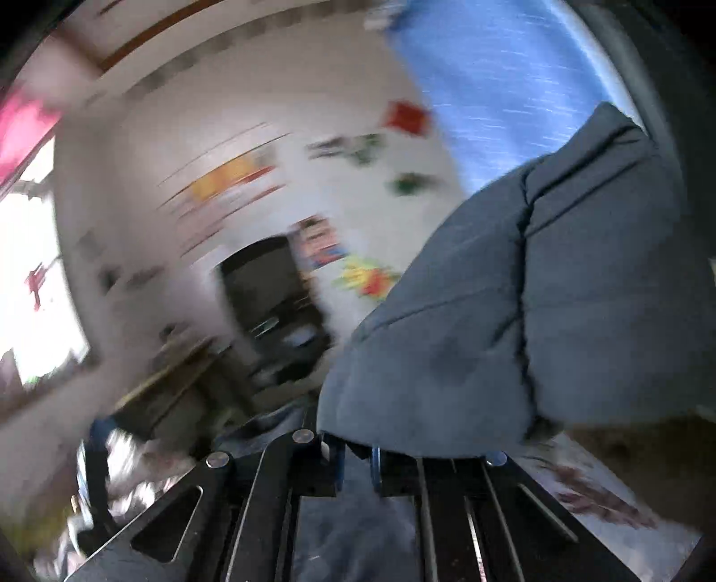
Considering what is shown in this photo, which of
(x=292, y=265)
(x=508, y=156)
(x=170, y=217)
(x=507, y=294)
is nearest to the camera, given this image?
(x=507, y=294)

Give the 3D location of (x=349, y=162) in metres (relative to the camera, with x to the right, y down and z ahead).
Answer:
(-0.030, -1.089, 1.810)

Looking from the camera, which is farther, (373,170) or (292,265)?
(373,170)

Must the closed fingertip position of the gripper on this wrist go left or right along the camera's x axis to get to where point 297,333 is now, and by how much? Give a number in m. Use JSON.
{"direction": "left", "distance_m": 0.247}

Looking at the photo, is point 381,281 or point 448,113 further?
point 381,281

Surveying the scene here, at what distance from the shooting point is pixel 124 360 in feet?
4.084

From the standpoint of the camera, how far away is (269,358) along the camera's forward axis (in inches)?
43.59

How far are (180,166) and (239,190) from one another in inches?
24.03

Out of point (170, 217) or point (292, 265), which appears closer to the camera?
point (292, 265)

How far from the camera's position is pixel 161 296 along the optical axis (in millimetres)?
1787

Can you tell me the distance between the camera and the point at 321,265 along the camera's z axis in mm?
1926

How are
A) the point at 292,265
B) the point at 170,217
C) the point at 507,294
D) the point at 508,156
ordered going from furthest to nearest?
the point at 170,217
the point at 292,265
the point at 508,156
the point at 507,294

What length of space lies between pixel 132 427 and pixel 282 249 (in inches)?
40.58

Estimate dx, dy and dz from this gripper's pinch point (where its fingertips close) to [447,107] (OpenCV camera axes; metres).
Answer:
(0.296, -0.680, 0.526)

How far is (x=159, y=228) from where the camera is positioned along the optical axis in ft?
5.604

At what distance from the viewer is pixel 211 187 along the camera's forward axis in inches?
67.97

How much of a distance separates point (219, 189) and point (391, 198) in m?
1.295

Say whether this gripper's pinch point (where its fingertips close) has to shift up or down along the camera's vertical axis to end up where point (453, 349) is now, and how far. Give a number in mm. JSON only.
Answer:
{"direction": "up", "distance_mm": 27}

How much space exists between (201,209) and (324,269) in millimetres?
1065

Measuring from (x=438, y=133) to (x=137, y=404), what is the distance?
2.633m

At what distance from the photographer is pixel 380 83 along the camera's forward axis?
1.697m

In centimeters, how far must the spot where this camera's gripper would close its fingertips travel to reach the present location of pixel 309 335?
108.3

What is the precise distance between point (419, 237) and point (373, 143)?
2.654 ft

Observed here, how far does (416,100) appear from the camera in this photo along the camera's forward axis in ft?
5.750

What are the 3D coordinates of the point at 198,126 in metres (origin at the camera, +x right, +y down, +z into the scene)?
(-1.266, -1.503, 1.606)

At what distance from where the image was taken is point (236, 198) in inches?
69.68

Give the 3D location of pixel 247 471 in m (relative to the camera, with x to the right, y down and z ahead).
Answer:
(-0.032, 0.048, 0.068)
